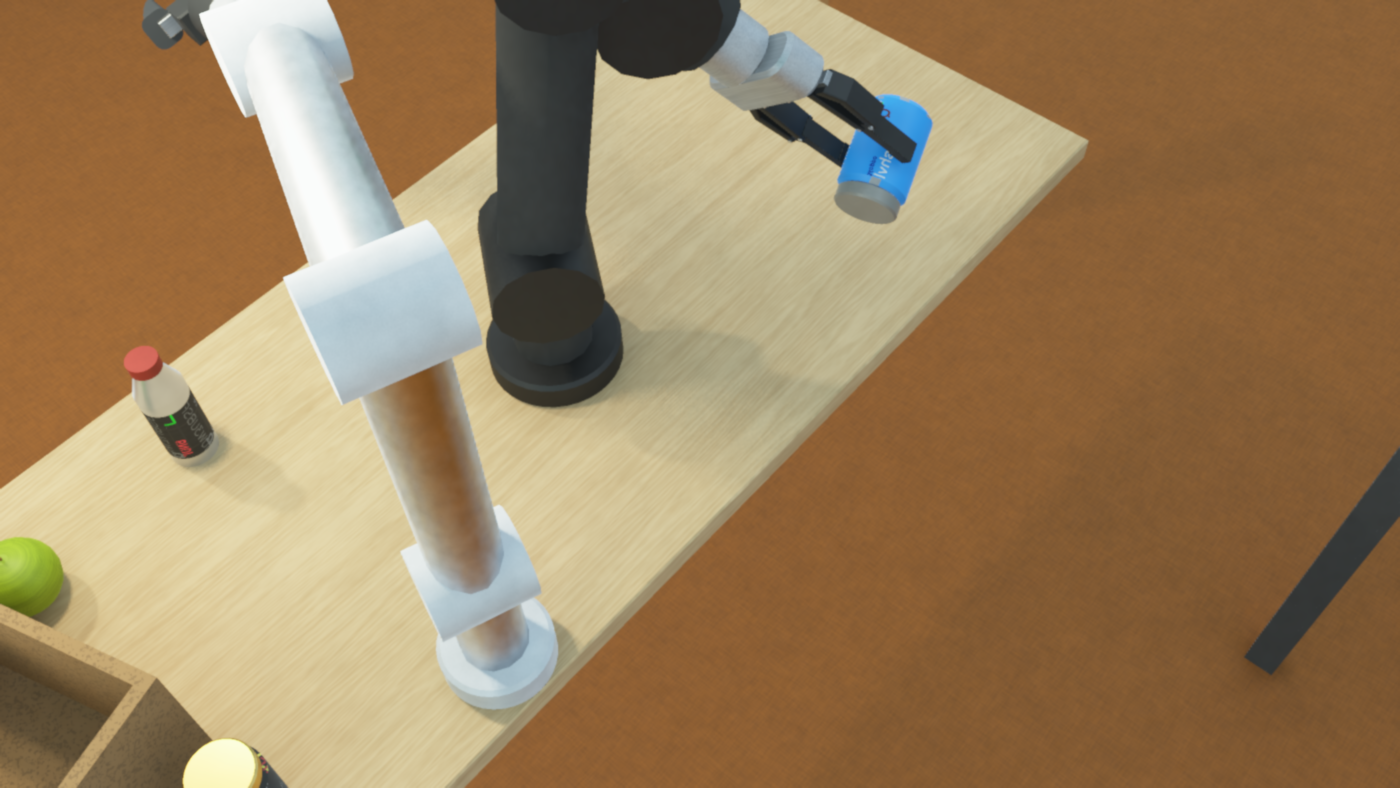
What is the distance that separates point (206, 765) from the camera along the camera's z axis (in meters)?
0.975

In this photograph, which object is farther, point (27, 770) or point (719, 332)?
point (719, 332)

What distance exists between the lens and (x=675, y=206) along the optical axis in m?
1.473

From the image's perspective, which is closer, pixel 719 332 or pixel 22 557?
pixel 22 557

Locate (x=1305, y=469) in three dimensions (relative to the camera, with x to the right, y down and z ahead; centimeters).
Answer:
(106.5, 13.3, 231.8)

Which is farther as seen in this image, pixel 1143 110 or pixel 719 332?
pixel 1143 110

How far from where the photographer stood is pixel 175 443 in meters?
1.253

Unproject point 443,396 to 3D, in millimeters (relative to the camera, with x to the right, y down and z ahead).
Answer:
(-153, 1, 787)

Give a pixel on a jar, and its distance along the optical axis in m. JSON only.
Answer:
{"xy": [878, 170], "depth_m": 1.189}

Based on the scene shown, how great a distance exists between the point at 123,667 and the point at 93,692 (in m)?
0.117

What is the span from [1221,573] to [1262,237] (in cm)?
78.9

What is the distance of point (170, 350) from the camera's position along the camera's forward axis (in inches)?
99.82

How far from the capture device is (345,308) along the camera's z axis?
70.1 centimetres

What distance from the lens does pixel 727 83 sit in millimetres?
1120

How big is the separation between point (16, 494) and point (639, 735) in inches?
42.04

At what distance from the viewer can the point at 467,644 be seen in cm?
108.1

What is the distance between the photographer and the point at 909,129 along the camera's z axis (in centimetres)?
120.0

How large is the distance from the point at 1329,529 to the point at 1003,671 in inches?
25.15
